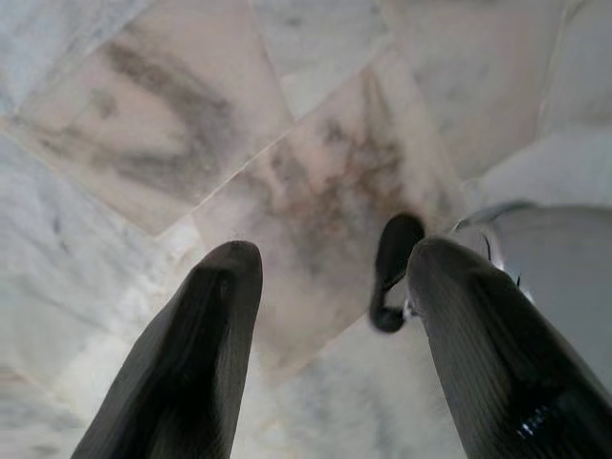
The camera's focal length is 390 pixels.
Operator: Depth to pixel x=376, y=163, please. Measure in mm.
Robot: 667 millimeters
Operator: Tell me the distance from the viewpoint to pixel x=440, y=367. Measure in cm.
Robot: 9.4 centimeters
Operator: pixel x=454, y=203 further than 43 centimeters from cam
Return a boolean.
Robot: true
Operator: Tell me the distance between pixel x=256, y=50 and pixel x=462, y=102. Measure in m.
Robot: 0.366 meters
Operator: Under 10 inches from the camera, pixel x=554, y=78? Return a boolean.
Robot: false
